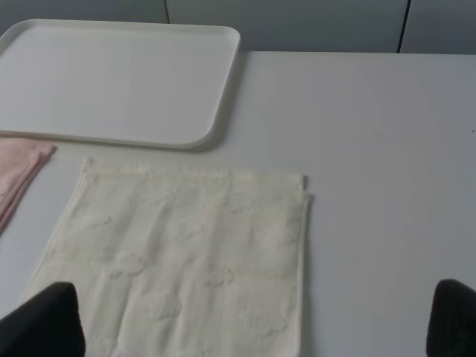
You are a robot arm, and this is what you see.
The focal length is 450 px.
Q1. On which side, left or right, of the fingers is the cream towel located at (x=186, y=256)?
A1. left

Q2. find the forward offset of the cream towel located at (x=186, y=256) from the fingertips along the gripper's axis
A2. about 25.2 cm

